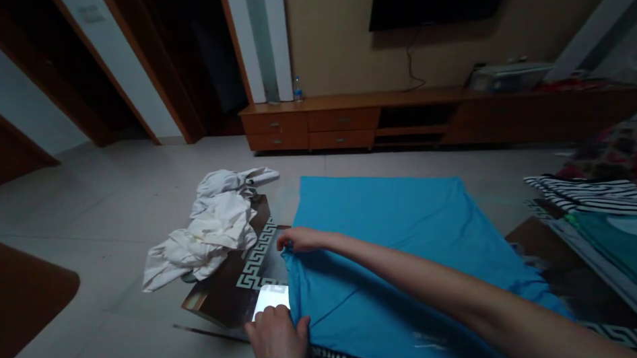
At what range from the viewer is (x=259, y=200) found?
2.527 feet

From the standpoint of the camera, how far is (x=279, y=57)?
1.717m

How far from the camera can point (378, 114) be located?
67.82 inches

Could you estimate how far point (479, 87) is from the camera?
162.5 cm

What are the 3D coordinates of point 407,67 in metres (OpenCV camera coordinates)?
(0.621, -1.044, 1.811)

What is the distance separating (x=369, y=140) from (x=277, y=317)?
5.872 feet

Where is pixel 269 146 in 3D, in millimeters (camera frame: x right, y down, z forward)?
(-436, -371, 1901)

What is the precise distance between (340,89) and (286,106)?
1.516 ft

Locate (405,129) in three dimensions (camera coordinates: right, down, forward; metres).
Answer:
(0.636, -0.470, 1.774)

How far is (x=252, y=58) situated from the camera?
1706mm

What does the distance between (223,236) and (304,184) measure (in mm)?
365

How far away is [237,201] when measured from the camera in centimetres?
57.1

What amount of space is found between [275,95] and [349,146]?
835mm

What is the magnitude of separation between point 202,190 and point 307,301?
47.6 centimetres

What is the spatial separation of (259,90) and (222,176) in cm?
157.5

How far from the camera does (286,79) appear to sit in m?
1.826

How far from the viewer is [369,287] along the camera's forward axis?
0.382 m

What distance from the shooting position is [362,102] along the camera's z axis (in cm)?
185.6
